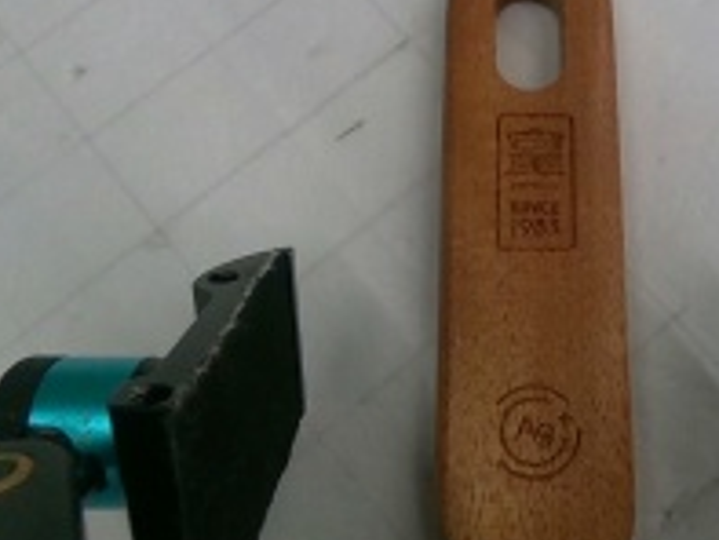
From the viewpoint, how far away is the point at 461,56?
0.114 m

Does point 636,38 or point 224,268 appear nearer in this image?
point 224,268

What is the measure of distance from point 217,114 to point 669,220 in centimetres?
7.0

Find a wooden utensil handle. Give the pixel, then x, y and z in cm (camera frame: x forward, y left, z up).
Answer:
(534, 330), at (10.0, -2.3, -0.8)

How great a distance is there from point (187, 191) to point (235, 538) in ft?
0.203

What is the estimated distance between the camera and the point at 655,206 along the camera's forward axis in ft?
0.366

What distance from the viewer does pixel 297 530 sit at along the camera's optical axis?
0.350ft

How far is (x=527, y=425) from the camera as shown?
9.7 cm

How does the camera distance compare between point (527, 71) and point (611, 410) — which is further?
point (527, 71)

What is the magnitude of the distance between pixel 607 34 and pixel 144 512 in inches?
3.49

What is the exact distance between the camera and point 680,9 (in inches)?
4.71

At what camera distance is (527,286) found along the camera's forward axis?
0.101m

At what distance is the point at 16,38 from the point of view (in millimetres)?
134

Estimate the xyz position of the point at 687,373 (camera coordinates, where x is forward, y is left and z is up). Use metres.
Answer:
(0.105, -0.045, -0.014)

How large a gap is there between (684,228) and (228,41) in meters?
0.076

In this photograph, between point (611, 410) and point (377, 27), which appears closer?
point (611, 410)

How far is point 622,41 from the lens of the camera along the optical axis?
0.119 meters

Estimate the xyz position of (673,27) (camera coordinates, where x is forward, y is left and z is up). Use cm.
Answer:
(11.9, -4.9, 3.8)
